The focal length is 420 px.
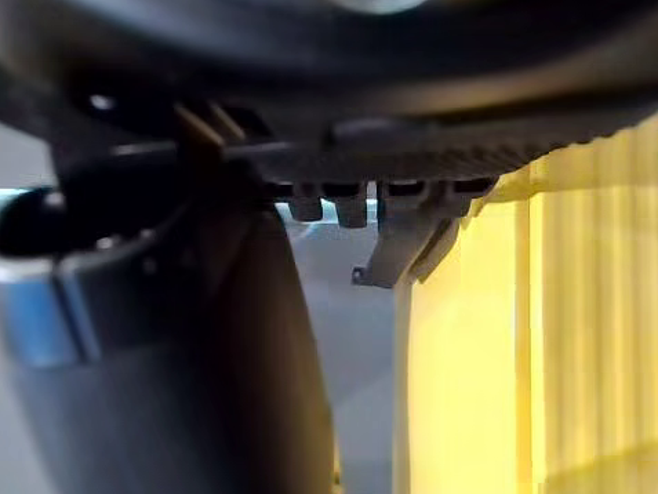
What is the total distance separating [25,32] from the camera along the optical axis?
0.054 m

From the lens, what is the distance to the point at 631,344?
0.103m

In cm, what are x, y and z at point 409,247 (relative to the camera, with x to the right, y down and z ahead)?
(3.4, 0.1, 17.6)

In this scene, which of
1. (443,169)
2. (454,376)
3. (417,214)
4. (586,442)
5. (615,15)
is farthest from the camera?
(454,376)

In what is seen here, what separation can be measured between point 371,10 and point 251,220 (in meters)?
0.034

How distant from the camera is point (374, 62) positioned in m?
0.051

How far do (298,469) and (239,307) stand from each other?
0.098 ft

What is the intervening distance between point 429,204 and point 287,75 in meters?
0.068

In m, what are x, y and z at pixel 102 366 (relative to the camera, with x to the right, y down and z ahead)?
(-0.036, 0.019, 0.066)

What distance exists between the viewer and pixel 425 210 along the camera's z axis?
0.375ft

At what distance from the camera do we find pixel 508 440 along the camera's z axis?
4.86 inches

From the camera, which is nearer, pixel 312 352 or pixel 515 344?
pixel 312 352

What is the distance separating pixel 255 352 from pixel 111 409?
24 mm

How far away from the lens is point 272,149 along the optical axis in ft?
0.212

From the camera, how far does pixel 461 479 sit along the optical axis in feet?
0.589

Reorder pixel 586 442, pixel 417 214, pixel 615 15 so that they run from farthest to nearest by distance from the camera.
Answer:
pixel 417 214
pixel 586 442
pixel 615 15

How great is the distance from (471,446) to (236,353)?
0.147 m

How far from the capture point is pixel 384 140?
0.200ft

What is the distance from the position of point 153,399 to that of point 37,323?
1.06 inches

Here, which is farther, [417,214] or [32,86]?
[417,214]

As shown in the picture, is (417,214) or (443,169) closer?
(443,169)

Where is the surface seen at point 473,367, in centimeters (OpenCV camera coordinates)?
(5.9, 4.9, 16.6)

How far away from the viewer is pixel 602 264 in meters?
0.107
